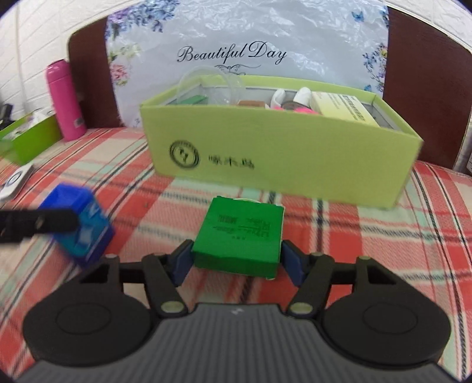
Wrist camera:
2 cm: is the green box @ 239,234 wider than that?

Yes

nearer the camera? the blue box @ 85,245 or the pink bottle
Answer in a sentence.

In the comparison between the blue box @ 85,245 and the pink bottle, the closer to the camera is the blue box.

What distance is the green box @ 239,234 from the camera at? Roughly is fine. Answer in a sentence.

Looking through the camera, the green box @ 239,234 is about 13 cm away.

